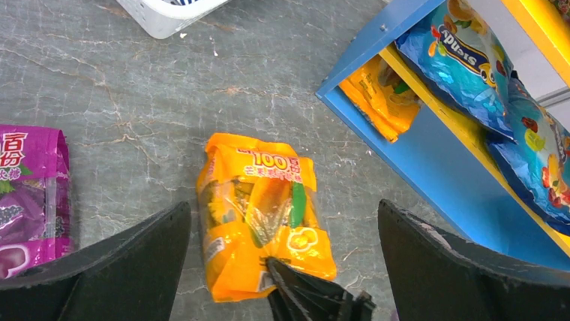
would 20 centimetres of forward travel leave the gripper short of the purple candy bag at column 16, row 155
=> no
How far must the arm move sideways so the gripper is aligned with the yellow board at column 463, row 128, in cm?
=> right 24.4 centimetres
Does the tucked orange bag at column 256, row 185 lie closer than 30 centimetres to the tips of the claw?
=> yes
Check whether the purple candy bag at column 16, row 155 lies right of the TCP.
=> no
